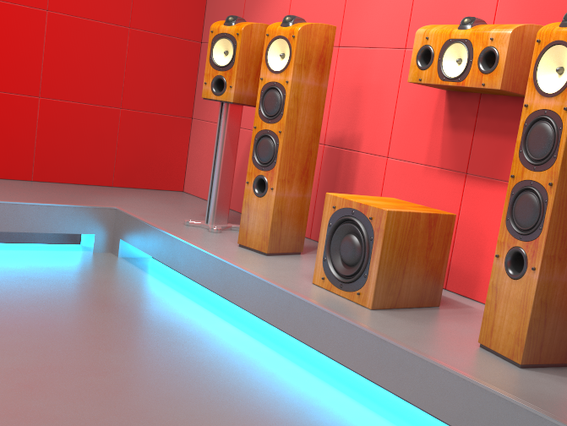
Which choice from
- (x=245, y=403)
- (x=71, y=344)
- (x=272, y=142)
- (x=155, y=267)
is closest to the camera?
(x=245, y=403)

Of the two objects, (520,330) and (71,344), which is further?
(71,344)

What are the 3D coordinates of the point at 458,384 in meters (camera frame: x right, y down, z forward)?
(0.48, 0.47, 2.03)

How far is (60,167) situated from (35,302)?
1821 millimetres

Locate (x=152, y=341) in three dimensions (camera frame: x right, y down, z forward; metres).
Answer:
(-0.47, 0.47, 2.74)

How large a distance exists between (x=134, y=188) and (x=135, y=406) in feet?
9.75

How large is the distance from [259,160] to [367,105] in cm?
64

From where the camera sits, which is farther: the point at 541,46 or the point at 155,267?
the point at 155,267

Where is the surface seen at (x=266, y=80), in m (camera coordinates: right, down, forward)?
(-0.07, -0.58, 3.34)

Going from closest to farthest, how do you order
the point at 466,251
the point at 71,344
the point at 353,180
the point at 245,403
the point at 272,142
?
the point at 245,403 → the point at 71,344 → the point at 466,251 → the point at 272,142 → the point at 353,180

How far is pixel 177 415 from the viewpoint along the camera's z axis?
83.7 inches

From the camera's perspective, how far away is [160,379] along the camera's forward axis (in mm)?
2385

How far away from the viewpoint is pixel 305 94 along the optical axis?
3.30 metres

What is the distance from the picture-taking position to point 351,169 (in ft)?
12.2

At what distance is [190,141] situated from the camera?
5124mm

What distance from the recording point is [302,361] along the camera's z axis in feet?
9.00

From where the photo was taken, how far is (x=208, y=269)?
3.23 metres

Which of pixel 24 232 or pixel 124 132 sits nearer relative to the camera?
pixel 24 232

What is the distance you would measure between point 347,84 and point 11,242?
1.93m

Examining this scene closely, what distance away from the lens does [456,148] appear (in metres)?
3.13

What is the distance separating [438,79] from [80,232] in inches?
81.9

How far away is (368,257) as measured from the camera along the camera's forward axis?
2.64m

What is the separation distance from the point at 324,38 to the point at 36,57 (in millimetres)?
2007
